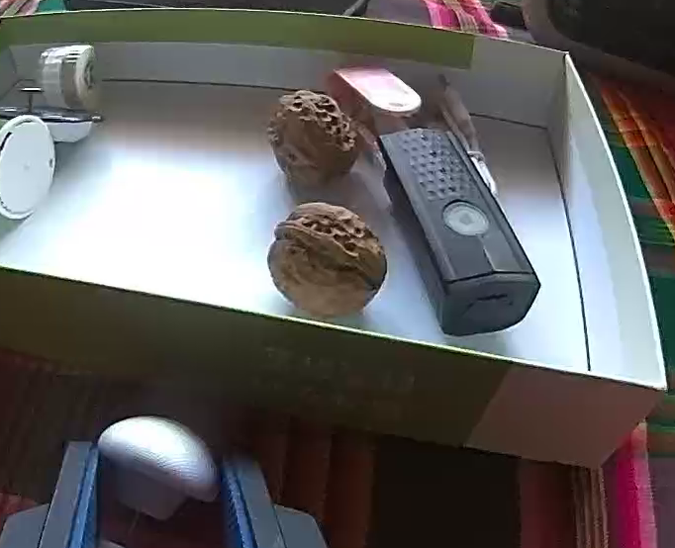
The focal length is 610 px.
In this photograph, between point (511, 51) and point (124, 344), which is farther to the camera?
point (511, 51)

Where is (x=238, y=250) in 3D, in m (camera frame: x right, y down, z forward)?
(-0.030, -0.007, 0.180)

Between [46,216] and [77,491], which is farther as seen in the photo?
[46,216]

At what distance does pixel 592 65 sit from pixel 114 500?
29.0 cm

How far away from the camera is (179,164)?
0.679 ft

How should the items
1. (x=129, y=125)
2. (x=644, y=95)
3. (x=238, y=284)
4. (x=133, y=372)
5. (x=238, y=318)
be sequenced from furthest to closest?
(x=644, y=95)
(x=129, y=125)
(x=238, y=284)
(x=133, y=372)
(x=238, y=318)

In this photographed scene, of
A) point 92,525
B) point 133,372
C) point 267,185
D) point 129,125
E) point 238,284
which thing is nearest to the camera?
point 92,525

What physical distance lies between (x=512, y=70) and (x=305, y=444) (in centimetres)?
16.5

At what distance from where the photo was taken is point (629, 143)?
9.74 inches

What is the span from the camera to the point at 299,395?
13.5cm

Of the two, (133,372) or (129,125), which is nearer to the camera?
(133,372)

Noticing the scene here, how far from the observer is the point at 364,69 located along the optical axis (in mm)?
217

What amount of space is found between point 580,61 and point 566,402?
0.22m

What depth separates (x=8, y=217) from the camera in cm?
18.3

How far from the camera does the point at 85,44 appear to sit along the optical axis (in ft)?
0.77

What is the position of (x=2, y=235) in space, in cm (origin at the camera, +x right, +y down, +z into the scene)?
(-10.9, -1.4, 17.9)

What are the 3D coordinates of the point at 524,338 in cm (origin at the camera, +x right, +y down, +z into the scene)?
(5.3, 1.7, 16.6)

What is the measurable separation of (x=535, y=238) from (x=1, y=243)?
0.574ft

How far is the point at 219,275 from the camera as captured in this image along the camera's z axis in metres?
0.17

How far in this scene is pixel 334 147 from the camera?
188 millimetres

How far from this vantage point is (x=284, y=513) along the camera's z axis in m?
0.10

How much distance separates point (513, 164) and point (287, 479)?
14.5 centimetres

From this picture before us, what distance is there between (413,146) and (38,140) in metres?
0.12
